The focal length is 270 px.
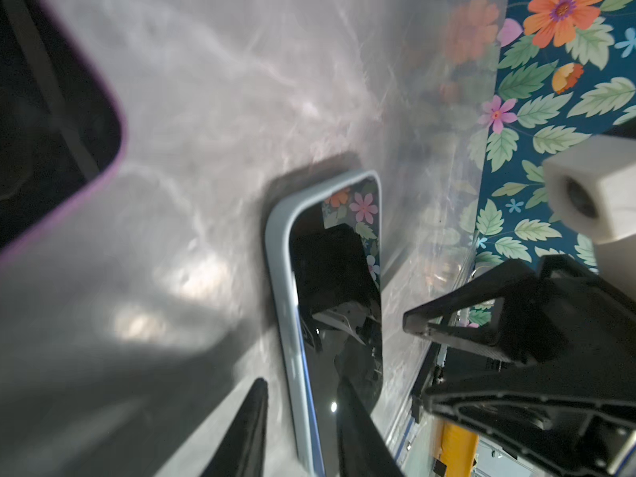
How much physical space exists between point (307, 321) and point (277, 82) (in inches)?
3.28

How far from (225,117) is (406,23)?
142mm

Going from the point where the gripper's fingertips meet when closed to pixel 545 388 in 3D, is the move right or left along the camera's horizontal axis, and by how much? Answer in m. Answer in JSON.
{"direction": "right", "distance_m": 0.091}

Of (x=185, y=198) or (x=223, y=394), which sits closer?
(x=185, y=198)

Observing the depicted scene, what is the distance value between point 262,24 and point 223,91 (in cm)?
2.5

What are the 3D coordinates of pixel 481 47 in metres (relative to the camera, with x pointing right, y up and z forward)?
(0.191, 0.211, 0.324)

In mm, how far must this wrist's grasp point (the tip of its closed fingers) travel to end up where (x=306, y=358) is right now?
18

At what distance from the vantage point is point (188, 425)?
8.4 cm

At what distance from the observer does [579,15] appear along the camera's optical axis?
418 millimetres

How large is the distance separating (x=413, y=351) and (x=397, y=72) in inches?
10.99

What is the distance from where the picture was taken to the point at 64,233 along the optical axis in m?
0.052

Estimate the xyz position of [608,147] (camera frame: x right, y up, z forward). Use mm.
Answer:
(100, 29, 97)

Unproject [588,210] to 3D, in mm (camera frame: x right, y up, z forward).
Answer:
(97, 10, 101)

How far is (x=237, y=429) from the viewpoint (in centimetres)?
6.7

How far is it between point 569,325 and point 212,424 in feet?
0.532

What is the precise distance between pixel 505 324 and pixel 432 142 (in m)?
0.149

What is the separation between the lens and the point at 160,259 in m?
0.069

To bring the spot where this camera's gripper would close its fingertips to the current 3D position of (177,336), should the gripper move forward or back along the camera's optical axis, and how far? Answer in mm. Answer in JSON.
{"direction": "back", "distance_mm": 17}

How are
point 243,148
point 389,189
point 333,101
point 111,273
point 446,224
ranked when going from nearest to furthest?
1. point 111,273
2. point 243,148
3. point 333,101
4. point 389,189
5. point 446,224

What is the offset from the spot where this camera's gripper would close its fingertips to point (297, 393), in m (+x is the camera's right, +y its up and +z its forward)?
(-0.004, -0.013, 0.024)

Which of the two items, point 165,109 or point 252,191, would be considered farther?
point 252,191

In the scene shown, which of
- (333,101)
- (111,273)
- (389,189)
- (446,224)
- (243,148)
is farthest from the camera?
(446,224)

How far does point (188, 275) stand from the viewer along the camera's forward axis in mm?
76

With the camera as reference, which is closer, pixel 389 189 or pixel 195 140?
pixel 195 140

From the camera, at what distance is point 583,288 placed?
13.3cm

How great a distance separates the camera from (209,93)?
7.2 cm

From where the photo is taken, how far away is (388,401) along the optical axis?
270 mm
